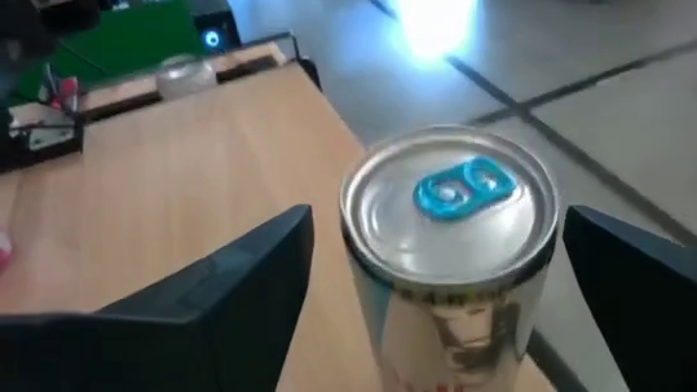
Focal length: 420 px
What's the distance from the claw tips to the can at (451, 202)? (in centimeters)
1.4 cm in a straight line.
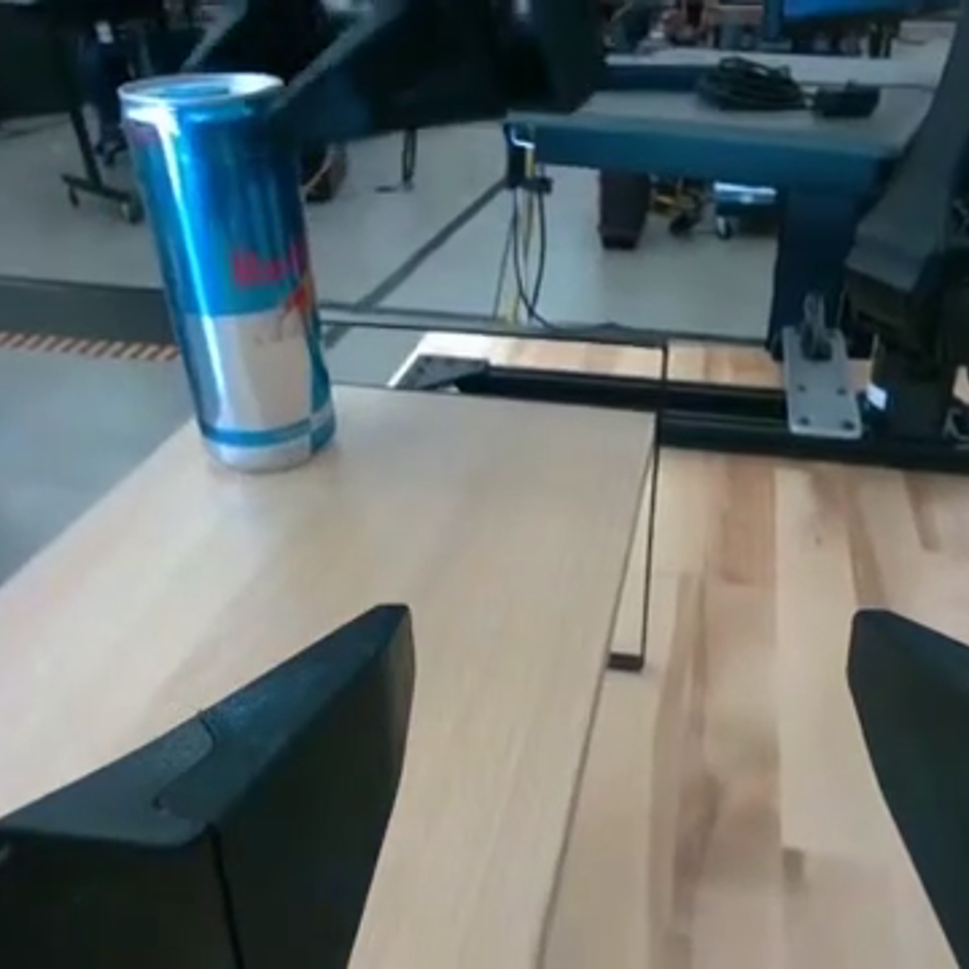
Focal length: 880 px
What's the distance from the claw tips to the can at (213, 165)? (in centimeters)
23.7 cm in a straight line.
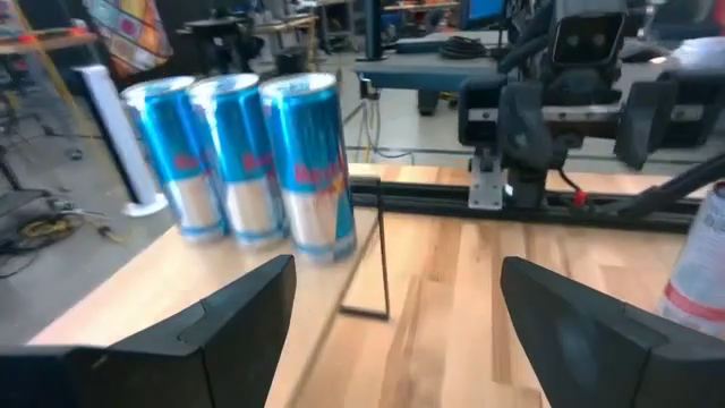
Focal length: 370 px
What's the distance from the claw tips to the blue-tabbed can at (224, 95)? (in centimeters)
19.7 cm in a straight line.
